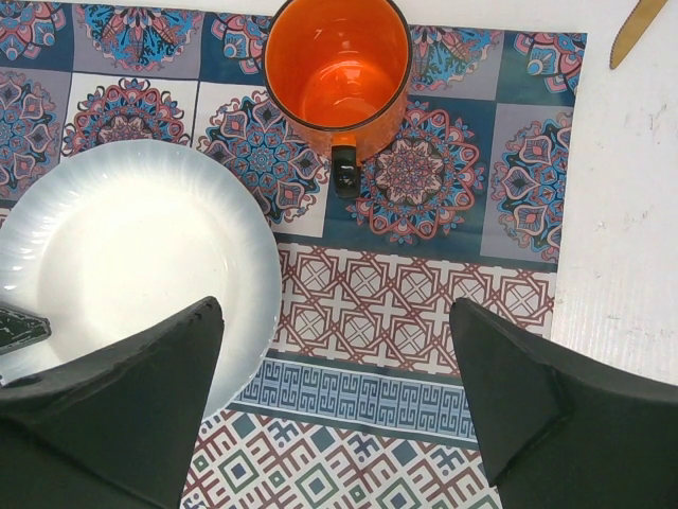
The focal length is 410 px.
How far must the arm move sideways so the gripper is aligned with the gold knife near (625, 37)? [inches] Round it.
Right by 8 inches

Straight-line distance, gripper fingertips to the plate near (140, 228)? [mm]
Approx. 236 millimetres

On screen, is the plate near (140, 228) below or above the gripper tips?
Above

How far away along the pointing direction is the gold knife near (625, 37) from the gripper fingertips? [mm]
Approx. 230 millimetres

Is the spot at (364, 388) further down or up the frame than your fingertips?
Down

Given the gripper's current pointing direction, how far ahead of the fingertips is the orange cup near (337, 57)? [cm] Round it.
Approx. 22 centimetres

